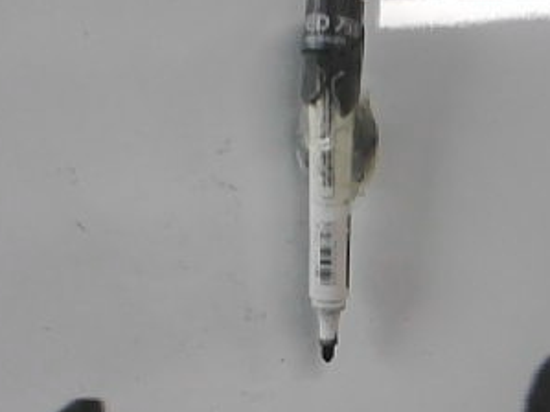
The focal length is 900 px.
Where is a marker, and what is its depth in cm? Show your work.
Pixel: (339, 135)
Edges: (307, 172), (367, 170)
Span in pixels = sqrt((367 - 307)^2 + (172 - 170)^2) = 60 px
Physical span: about 2.2 cm
Distance = focal length * physical span / span in pixels = 900 * 2.2 / 60 = 33.0 cm
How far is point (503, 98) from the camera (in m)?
0.331
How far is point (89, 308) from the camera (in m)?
0.346
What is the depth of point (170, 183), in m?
0.335
